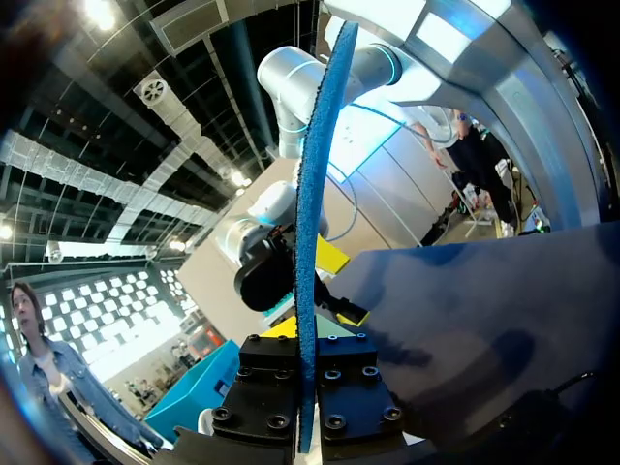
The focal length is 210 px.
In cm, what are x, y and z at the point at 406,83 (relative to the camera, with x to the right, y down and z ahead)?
(24.9, -39.0, 36.7)

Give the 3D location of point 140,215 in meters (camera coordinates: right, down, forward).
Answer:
(-4.811, -0.627, 4.414)

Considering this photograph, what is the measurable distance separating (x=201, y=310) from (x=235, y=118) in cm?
497.6

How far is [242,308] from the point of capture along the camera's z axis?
2.359m

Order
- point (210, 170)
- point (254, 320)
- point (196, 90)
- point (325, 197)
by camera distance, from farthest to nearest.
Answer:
point (210, 170) → point (196, 90) → point (254, 320) → point (325, 197)

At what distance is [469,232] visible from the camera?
1529mm

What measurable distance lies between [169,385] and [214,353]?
6.193 metres

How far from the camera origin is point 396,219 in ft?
6.982

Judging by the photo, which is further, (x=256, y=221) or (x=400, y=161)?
(x=400, y=161)

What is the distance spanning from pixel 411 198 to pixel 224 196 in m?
5.924

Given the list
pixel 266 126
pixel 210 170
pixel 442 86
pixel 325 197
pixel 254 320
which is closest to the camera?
pixel 442 86

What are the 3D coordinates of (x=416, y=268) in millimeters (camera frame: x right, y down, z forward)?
(252, 74, 429)

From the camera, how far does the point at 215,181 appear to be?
19.500 ft

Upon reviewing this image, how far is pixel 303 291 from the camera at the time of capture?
0.225 feet

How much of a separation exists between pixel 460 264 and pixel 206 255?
259.2 centimetres

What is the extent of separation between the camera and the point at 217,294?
7.787 ft

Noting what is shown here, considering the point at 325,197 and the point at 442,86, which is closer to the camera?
the point at 442,86

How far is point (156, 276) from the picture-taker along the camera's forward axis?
212.32 inches

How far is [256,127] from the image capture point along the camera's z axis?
5.374 m

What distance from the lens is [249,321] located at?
7.701 ft

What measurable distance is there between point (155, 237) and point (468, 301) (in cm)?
769.4

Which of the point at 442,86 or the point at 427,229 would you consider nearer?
the point at 442,86

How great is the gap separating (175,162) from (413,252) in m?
5.243
